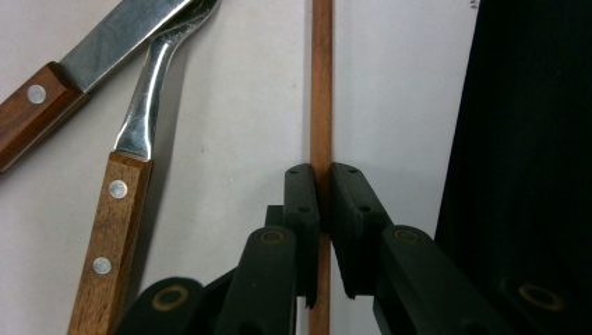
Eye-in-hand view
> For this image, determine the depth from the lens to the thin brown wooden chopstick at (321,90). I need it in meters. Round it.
0.11 m.
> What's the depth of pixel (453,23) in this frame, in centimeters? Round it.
10 cm.
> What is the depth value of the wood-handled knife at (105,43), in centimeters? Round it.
10 cm.
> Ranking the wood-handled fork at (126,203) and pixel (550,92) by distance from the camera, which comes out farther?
Pixel (550,92).
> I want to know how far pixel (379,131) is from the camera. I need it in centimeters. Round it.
11 cm.
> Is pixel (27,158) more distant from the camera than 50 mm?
Yes.
